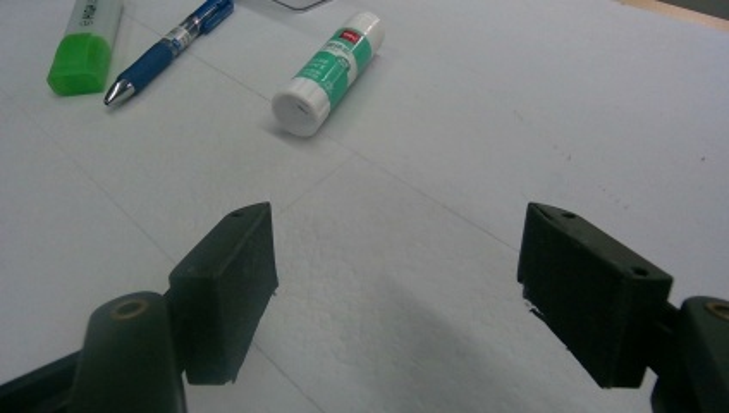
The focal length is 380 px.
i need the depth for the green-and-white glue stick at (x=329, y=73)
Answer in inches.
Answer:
7.3 inches
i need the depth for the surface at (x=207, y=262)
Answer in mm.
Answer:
68 millimeters
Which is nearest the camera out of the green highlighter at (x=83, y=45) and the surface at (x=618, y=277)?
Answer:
the surface at (x=618, y=277)
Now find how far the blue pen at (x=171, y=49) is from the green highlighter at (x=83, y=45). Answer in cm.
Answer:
4.4 centimeters
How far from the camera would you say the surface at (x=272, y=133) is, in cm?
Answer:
19.0 centimeters
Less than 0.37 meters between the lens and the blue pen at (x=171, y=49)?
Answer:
yep
